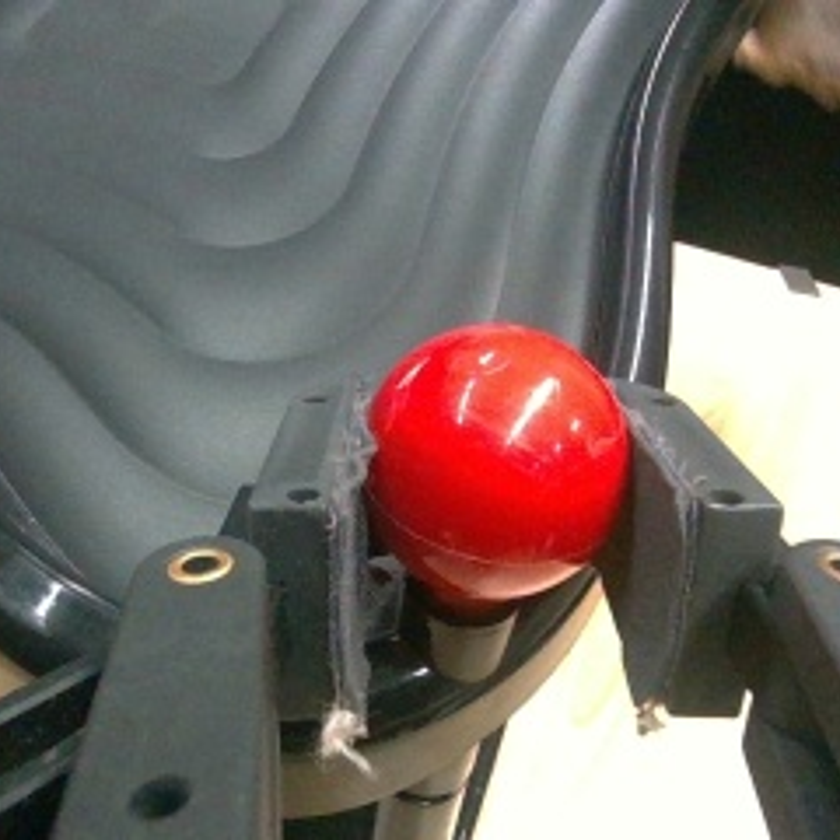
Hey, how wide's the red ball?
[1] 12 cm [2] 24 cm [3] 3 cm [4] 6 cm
[3]
